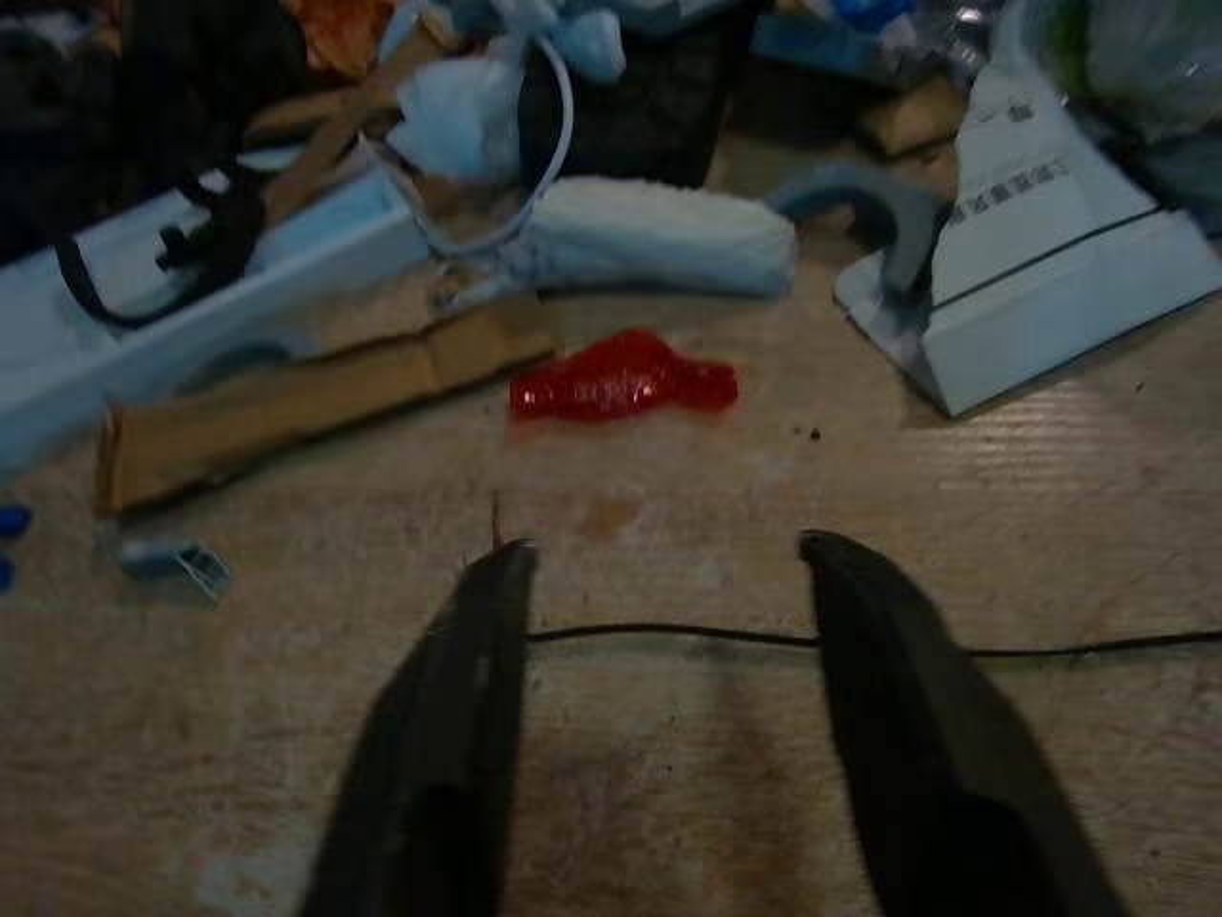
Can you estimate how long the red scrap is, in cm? 6.1
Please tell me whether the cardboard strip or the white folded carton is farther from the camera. cardboard strip
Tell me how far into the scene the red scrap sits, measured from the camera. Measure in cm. 20.8
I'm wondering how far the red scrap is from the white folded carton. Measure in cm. 10.4
